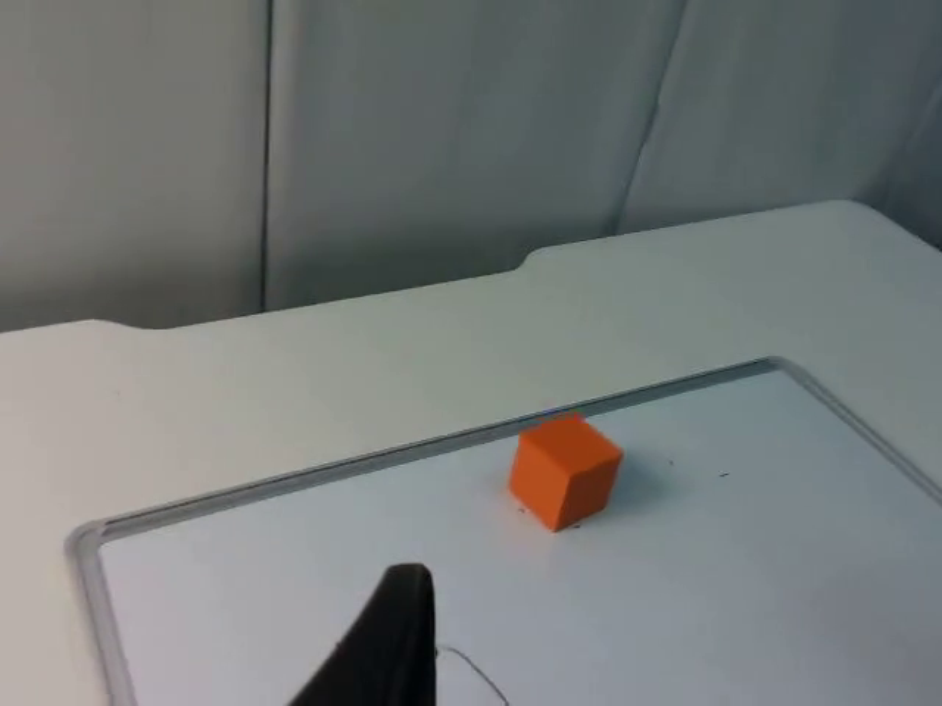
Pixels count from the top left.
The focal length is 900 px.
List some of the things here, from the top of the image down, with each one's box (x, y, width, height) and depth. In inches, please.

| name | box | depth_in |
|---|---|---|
| whiteboard | [72, 360, 870, 346] | 24.1 |
| orange cube | [509, 415, 114, 116] | 22.1 |

